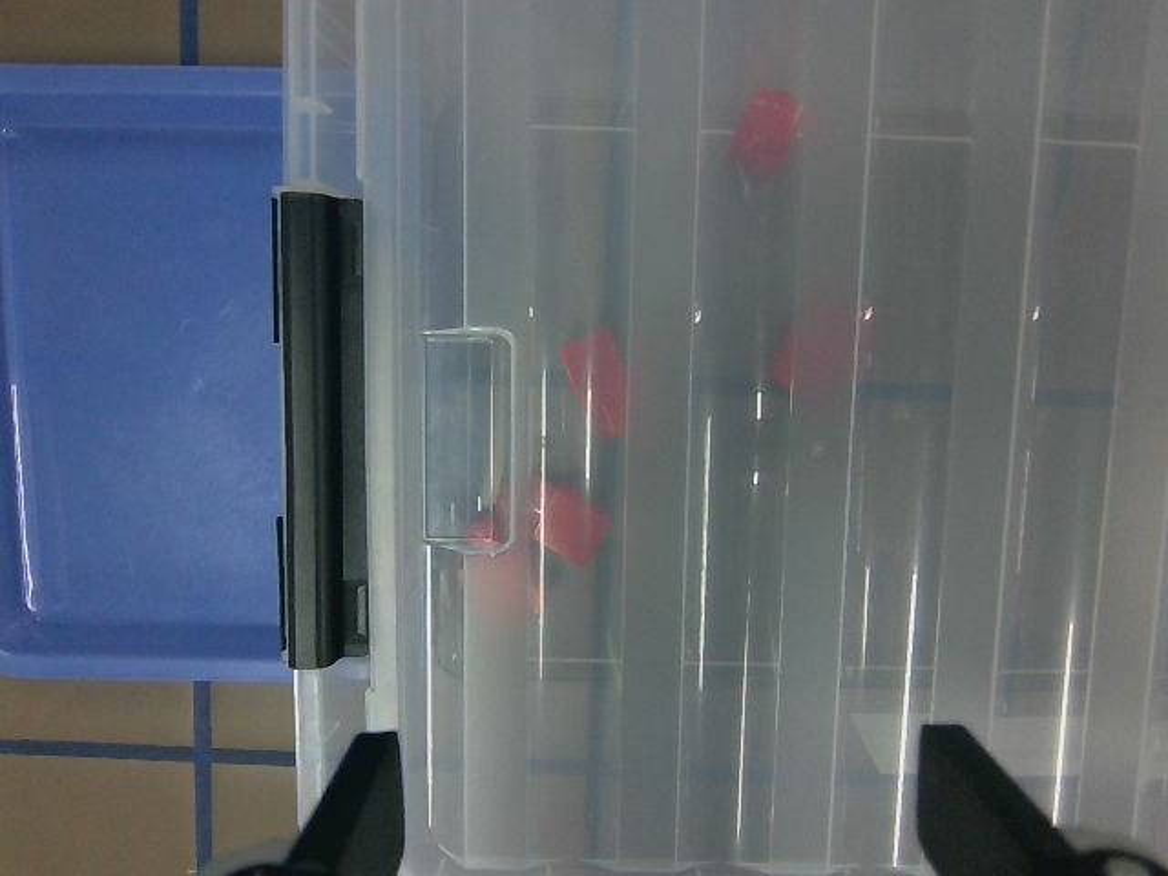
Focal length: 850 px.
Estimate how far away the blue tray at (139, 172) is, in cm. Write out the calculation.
Real span ≈ 32.7 cm
Edge pixels: (144, 68), (144, 677)
Span in pixels = 677 - 68 = 609 px
Distance from the camera = focal length × real span / span in pixels = 850 × 32.7 / 609 = 45.6 cm
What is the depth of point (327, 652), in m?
0.30
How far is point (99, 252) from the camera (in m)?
0.47
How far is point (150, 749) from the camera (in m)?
0.50
